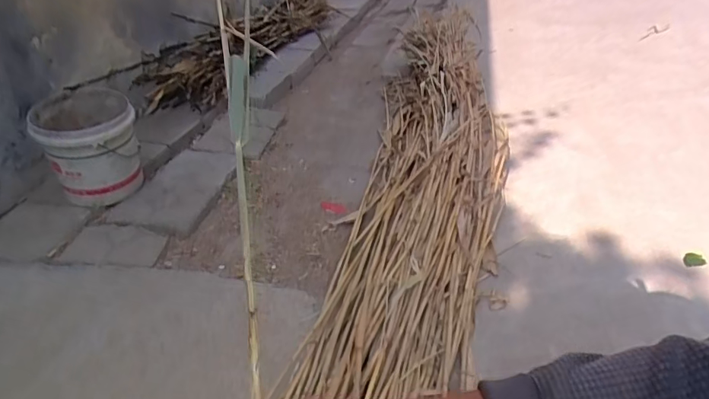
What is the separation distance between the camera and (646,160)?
1.654 m

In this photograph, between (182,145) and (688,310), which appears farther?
(182,145)

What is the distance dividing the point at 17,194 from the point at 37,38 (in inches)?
19.09

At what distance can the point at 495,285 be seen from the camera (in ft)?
3.895

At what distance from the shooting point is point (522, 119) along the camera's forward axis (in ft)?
6.506

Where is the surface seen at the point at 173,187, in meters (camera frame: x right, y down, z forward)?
(-0.564, -0.037, 1.513)

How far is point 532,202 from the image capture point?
59.30 inches

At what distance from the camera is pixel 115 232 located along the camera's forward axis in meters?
1.355

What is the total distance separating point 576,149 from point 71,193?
1674 mm

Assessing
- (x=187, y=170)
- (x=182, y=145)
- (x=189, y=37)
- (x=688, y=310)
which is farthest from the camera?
(x=189, y=37)

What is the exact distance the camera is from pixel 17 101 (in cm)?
147.1

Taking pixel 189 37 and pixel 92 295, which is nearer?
pixel 92 295

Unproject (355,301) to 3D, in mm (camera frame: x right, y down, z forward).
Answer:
(3, 238, 1135)

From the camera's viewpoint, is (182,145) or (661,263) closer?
(661,263)

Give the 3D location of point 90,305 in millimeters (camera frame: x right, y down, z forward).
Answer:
(-601, 242, 1105)

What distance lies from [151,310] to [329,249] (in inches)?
19.63

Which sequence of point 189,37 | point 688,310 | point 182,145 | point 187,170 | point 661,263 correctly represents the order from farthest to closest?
point 189,37 → point 182,145 → point 187,170 → point 661,263 → point 688,310

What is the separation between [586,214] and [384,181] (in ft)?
2.021

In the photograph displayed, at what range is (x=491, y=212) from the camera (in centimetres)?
136.7

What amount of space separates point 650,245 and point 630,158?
19.66 inches

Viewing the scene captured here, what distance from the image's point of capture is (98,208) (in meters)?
1.429

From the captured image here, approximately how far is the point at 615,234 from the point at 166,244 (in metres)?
1.230

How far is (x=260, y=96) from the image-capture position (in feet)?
7.335
